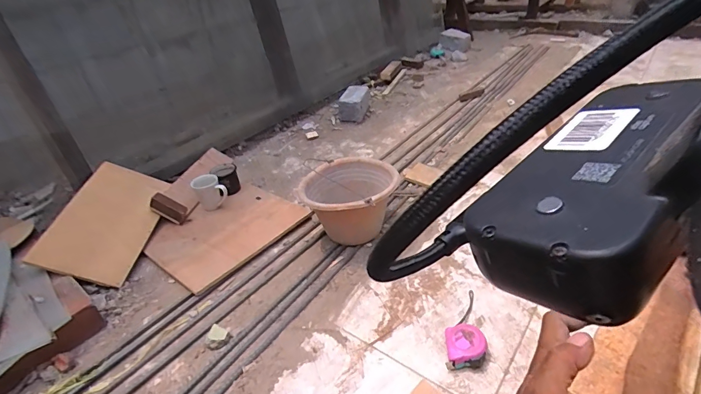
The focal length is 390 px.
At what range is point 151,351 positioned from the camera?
87.2 cm

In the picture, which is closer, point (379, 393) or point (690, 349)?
point (690, 349)

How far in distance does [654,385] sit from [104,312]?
1.094 metres

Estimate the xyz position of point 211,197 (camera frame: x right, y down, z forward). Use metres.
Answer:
(-0.458, 0.003, 1.296)

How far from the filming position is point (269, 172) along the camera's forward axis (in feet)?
5.042

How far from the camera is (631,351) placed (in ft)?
0.890

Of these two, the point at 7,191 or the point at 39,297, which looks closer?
the point at 39,297

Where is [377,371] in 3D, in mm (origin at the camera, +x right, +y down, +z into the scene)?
(52, 343, 772)

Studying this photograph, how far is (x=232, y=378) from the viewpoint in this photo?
0.787 meters

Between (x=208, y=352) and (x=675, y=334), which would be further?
(x=208, y=352)

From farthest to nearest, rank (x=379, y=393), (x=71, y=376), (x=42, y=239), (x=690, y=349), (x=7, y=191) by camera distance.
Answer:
(x=7, y=191)
(x=42, y=239)
(x=71, y=376)
(x=379, y=393)
(x=690, y=349)

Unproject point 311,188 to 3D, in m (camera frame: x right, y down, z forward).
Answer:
(-0.111, -0.025, 1.121)

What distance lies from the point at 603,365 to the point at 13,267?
133.0 cm

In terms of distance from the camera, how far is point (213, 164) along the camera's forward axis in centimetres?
153.1

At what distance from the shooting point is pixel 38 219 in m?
1.403

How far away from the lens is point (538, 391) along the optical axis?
0.252m

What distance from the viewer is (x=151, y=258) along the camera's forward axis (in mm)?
1125

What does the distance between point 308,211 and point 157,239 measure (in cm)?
46.1

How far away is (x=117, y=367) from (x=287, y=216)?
1.877 ft

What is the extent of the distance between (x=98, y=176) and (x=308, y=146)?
0.772 meters

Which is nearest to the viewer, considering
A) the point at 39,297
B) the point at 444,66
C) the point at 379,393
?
the point at 379,393

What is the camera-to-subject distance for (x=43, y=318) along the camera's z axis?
860mm

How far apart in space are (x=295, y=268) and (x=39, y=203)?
1.211 metres
